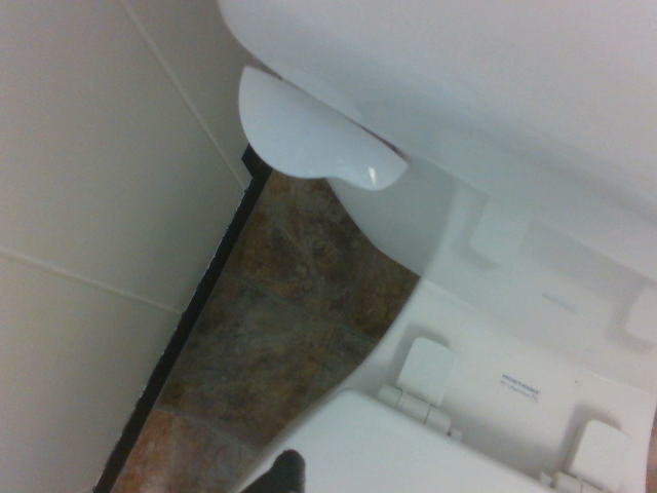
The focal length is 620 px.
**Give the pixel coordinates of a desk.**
Desk not found.

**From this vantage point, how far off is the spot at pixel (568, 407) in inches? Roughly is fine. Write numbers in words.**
Twenty inches.

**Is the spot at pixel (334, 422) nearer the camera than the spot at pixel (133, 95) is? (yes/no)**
Yes.

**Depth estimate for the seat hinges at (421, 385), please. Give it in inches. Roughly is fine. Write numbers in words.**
Nineteen inches.

